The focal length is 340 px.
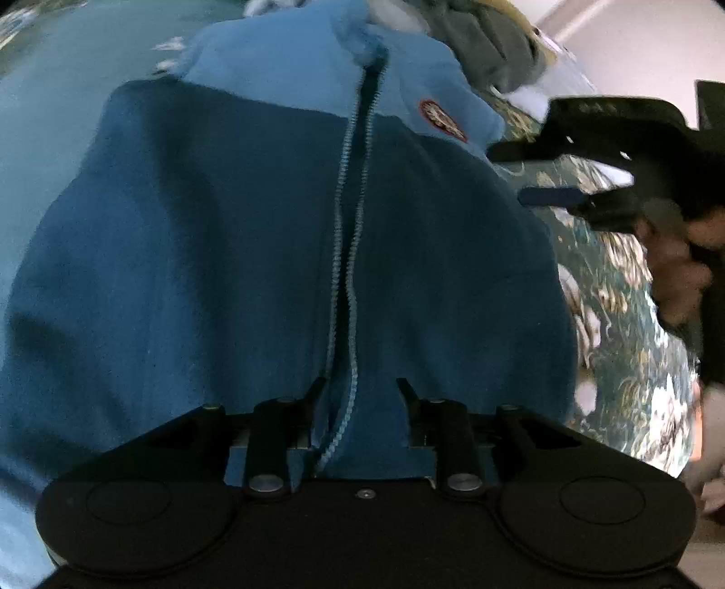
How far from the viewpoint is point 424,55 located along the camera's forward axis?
11.43 inches

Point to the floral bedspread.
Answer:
(635, 317)

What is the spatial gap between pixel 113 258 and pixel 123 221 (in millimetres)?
21

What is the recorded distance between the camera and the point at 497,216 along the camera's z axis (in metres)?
0.252

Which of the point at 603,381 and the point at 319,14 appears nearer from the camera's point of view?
the point at 319,14

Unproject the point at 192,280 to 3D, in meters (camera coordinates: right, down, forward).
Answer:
(-0.086, -0.011, 0.152)

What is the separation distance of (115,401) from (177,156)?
138 millimetres

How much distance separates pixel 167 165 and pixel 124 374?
0.117 meters

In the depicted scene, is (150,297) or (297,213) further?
(297,213)

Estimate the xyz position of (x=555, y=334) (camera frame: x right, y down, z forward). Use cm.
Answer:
(14.7, 2.4, 23.6)

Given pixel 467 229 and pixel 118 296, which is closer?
pixel 118 296

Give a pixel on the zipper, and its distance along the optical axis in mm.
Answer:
(346,253), 198 mm

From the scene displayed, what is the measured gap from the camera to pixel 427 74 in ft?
0.942

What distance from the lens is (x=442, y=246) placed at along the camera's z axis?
224 millimetres

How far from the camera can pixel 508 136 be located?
398 millimetres

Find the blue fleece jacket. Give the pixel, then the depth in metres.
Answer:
(226,253), 0.165 metres

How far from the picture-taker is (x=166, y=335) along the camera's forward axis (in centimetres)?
13.9

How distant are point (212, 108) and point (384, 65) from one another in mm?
171

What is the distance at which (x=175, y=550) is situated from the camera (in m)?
0.037

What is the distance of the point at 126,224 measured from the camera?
0.458ft
